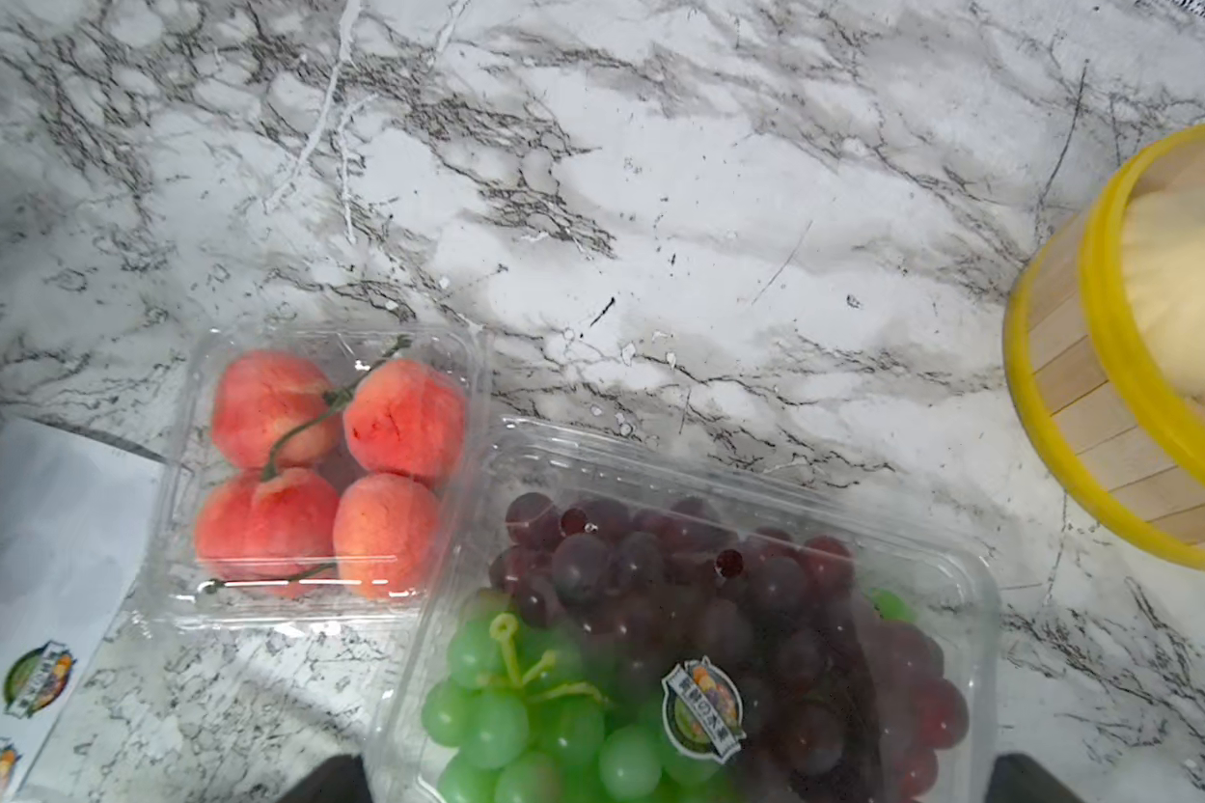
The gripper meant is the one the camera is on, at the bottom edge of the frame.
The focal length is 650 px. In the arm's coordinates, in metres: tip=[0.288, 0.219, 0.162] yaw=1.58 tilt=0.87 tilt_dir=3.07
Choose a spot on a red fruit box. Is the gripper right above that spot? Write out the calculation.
Red fruit box: at (330, 422)
Spot straight below the gripper: (653, 765)
Gap right in the image: about -0.117 m
Gap up in the image: about 0.101 m
Image right, in the arm's axes = (cos(yaw), sin(yaw)) = (cos(1.58), sin(1.58)) = (-0.009, 1.000)
Image up, in the arm's axes = (-sin(yaw), cos(yaw)) = (-1.000, -0.009)
Move = gap right * image right + gap up * image up = -0.117 * (-0.009, 1.000) + 0.101 * (-1.000, -0.009) = (-0.100, -0.118) m
Target = tip + move = (0.288, 0.219) + (-0.100, -0.118) = (0.188, 0.101) m
Length of the move = sqrt((-0.100)^2 + (-0.118)^2) = 0.155 m
Lined up (within 0.02 m)? 0.155 >= 0.02, so no
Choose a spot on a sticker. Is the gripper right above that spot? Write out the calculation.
Sticker: at (702, 707)
Spot straight below the gripper: (653, 765)
Gap right in the image: about 0.012 m
Gap up in the image: about 0.014 m
Image right, in the arm's axes = (cos(yaw), sin(yaw)) = (cos(1.58), sin(1.58)) = (-0.009, 1.000)
Image up, in the arm's axes = (-sin(yaw), cos(yaw)) = (-1.000, -0.009)
Move = gap right * image right + gap up * image up = 0.012 * (-0.009, 1.000) + 0.014 * (-1.000, -0.009) = (-0.014, 0.012) m
Target = tip + move = (0.288, 0.219) + (-0.014, 0.012) = (0.274, 0.231) m
Length of the move = sqrt((-0.014)^2 + 0.012^2) = 0.018 m
Lined up (within 0.02 m)? 0.018 < 0.02, so yes
